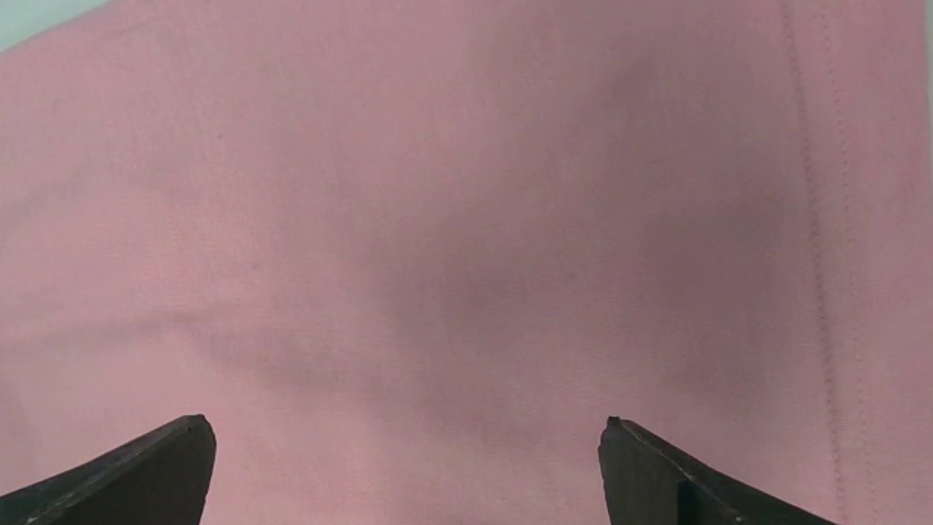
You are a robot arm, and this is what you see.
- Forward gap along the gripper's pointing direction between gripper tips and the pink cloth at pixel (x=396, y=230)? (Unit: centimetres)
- 6.9 centimetres
